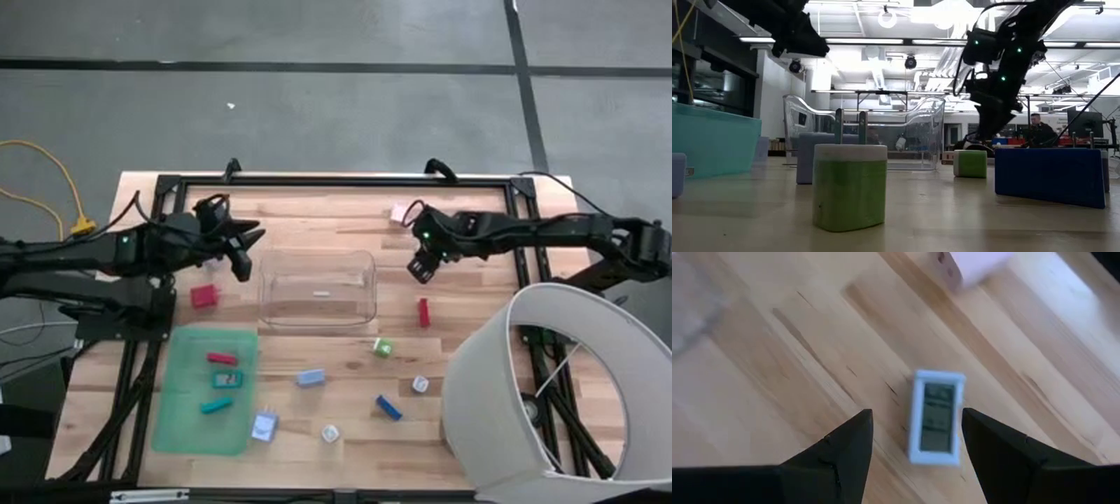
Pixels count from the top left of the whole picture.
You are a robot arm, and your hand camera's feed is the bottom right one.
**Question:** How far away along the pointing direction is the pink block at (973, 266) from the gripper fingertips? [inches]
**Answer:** 2.8 in.

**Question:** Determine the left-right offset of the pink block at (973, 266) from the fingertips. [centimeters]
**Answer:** 3.8 cm to the right.

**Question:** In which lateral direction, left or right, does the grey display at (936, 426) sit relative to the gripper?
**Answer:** Right.

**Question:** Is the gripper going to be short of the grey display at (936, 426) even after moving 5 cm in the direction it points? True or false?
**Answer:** False.

